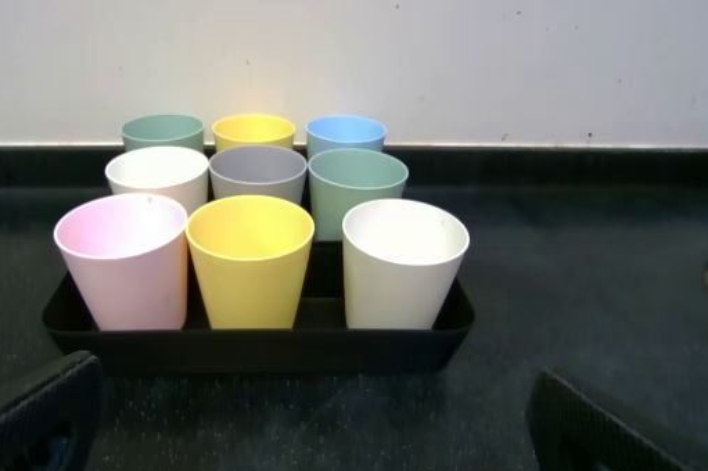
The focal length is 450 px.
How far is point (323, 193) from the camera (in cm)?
32.6
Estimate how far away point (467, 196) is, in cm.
51.5
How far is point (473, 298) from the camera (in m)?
0.359
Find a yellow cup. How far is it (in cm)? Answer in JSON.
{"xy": [248, 230], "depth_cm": 29.9}
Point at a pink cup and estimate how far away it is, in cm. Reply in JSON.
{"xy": [118, 236], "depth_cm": 29.3}
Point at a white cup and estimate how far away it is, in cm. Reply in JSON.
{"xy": [405, 237], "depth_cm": 30.3}
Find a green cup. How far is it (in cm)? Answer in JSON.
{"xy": [355, 175], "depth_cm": 36.8}
